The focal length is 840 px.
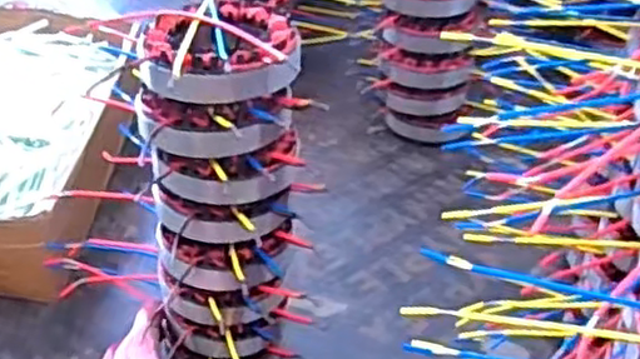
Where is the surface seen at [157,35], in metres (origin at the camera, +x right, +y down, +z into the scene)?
(-0.091, -0.080, 0.464)

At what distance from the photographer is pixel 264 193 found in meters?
0.488

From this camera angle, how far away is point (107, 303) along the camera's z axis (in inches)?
25.15

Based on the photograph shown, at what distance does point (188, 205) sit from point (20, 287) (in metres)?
0.220

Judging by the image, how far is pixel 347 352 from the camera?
62.0cm

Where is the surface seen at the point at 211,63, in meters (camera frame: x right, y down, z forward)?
(-0.056, -0.060, 0.431)

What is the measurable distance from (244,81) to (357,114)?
1.488 ft

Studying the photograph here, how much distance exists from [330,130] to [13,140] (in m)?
0.328

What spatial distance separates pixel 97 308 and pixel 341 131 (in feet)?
1.095

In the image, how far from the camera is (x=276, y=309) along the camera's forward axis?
0.564 metres

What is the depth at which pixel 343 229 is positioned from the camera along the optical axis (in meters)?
0.733

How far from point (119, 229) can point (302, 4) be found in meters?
0.320

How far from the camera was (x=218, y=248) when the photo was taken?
0.514m

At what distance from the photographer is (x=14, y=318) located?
2.034ft

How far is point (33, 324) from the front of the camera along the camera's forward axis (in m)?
0.618

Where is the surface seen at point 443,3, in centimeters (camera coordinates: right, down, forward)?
(10.7, -15.4, 75.8)

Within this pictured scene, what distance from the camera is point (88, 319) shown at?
2.051 ft
